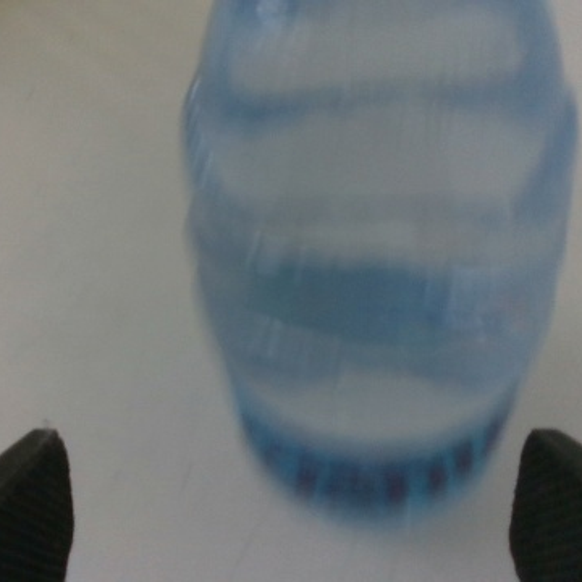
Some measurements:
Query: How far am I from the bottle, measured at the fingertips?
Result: 132 mm.
